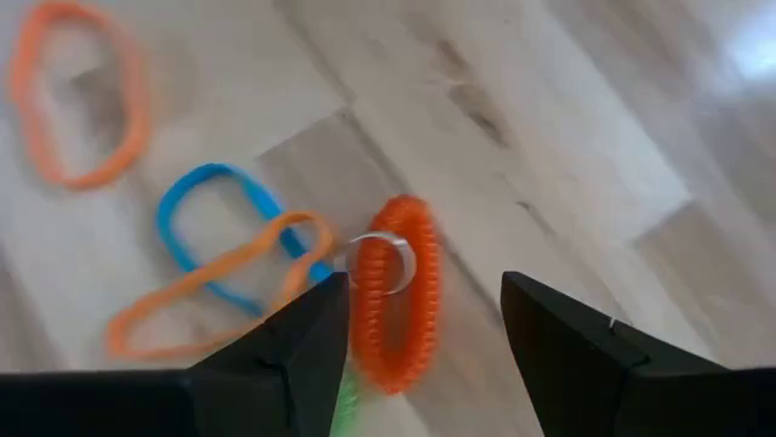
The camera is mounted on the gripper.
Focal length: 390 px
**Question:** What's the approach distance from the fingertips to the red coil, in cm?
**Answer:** 0.6

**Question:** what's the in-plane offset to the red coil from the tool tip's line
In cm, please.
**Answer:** 1.1 to the left, then 3.4 down

